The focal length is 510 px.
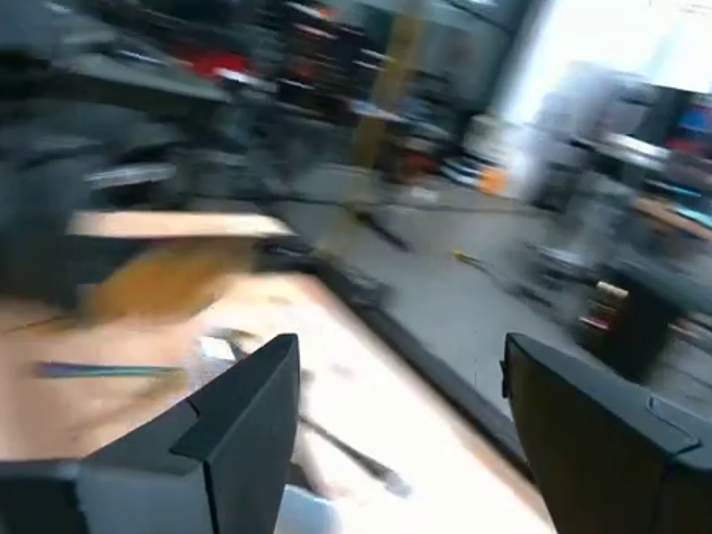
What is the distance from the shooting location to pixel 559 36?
15.769 feet

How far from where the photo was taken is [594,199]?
12.207 feet

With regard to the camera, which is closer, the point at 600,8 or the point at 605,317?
the point at 605,317

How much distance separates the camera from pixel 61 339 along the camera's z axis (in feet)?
1.49

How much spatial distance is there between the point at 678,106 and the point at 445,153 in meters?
2.42

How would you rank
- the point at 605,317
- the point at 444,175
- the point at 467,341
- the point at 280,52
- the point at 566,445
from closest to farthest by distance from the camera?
the point at 566,445 → the point at 280,52 → the point at 467,341 → the point at 605,317 → the point at 444,175

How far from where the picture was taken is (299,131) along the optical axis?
11.027ft

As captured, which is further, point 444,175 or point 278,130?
point 444,175

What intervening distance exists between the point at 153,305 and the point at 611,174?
12.441ft

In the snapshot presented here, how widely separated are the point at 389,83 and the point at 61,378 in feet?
8.22

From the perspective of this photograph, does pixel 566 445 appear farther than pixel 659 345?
No

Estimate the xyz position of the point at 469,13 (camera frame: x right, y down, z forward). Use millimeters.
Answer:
(1095, -2454, 4854)

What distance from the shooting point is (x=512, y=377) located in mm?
99

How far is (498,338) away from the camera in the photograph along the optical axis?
2.70 metres

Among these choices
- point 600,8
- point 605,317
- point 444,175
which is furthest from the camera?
point 444,175

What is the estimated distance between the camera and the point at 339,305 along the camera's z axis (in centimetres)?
66.0

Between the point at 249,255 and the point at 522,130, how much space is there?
5.08 metres

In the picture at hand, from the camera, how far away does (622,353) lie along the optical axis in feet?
9.06

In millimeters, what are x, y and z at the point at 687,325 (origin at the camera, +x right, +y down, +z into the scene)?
(1730, 305, 2604)

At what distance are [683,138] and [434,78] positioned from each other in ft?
7.92

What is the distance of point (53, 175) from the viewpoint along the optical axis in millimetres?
232

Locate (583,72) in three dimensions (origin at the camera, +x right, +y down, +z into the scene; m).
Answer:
(2.138, -1.829, 4.709)

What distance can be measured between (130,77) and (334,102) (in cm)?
164.5
